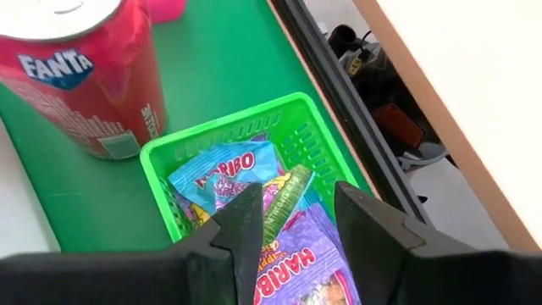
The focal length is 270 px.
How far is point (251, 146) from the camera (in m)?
0.178
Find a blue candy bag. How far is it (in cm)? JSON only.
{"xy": [235, 164], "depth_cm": 17.6}
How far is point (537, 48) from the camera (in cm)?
36.5
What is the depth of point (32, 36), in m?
0.084
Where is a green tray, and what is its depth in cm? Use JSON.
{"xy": [286, 118], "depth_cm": 19.6}
